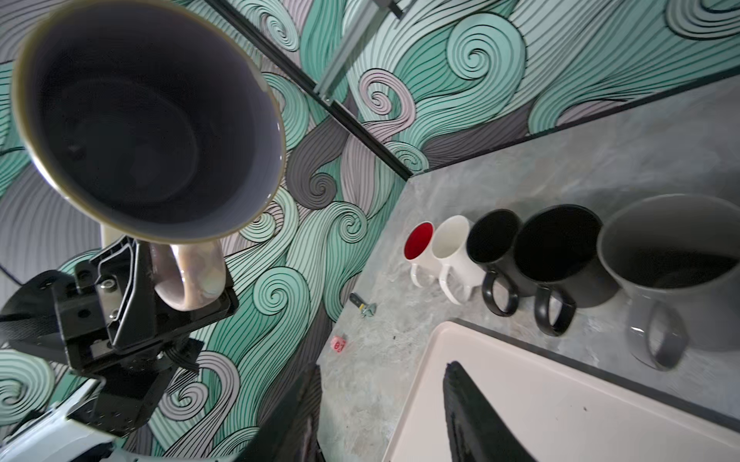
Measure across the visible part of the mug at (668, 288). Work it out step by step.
Real span ≈ 13.3 cm
Edge pixels: (668, 195), (668, 368)
Apparent span = 368 - 195 = 173 px
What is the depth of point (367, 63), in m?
0.636
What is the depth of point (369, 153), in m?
0.902
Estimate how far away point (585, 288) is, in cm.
25.1
